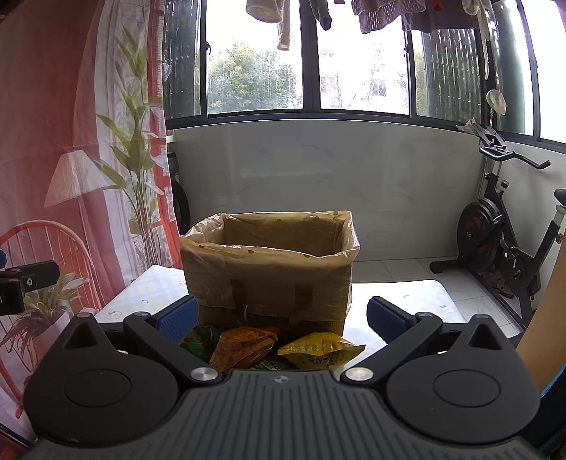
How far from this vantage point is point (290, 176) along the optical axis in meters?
1.662

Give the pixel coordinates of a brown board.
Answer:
(544,326)

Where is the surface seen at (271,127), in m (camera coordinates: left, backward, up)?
(0.060, -1.549, 0.658)

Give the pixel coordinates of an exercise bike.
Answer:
(502,234)

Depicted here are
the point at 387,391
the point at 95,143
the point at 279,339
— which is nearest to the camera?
the point at 387,391

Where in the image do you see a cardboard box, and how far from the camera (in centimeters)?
(269,280), 41.5 centimeters

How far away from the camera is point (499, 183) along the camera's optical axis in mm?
1199

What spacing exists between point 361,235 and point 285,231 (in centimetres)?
134.0

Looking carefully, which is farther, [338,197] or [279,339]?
[338,197]

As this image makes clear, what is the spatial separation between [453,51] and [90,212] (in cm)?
254.2

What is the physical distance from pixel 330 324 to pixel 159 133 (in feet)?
2.944

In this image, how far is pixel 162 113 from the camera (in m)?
0.890

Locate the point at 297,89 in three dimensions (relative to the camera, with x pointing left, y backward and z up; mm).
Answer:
(-108, -1588, 970)

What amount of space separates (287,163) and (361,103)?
0.685m

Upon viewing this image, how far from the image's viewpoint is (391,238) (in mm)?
1815

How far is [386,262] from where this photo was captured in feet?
6.055

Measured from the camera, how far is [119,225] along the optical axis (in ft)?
2.366

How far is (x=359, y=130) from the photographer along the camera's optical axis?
1.534 meters

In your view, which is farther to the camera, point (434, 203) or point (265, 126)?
point (434, 203)

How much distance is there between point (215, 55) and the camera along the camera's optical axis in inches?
58.35
